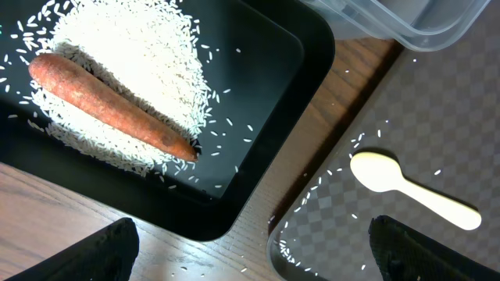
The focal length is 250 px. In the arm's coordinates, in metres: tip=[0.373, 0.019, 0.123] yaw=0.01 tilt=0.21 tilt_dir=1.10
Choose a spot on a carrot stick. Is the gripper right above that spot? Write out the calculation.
Carrot stick: pixel (110, 102)
Going straight down, the gripper lands at: (236, 140)
Offset right in the image ≈ -0.091 m
Offset up in the image ≈ 0.035 m
Image right, in the arm's axes = (cos(yaw), sin(yaw)) = (cos(0.01), sin(0.01)) = (1.000, 0.010)
Image up, in the arm's axes = (-sin(yaw), cos(yaw)) = (-0.010, 1.000)
Move = offset right × image right + offset up × image up = -0.091 × (1.000, 0.010) + 0.035 × (-0.010, 1.000) = (-0.091, 0.034) m
New position = tip + move = (0.373, 0.019) + (-0.091, 0.034) = (0.282, 0.053) m
Distance to move = √((-0.091)² + 0.034²) = 0.097 m
Lined up (within 0.02 m)? 0.097 ≥ 0.02, so no
